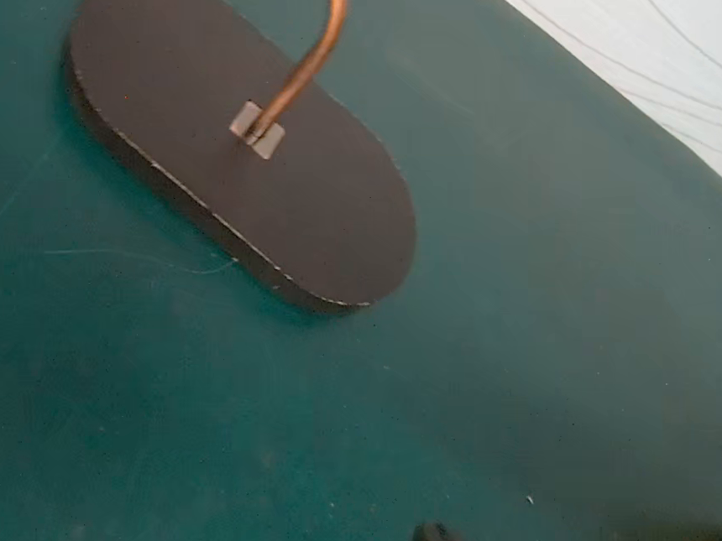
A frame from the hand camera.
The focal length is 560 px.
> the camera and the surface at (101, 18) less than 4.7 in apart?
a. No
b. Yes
a
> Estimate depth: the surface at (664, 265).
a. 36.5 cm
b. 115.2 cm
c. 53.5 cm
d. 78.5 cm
c
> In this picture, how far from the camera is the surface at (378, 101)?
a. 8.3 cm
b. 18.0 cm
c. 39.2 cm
c
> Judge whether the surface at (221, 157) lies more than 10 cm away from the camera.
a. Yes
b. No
a
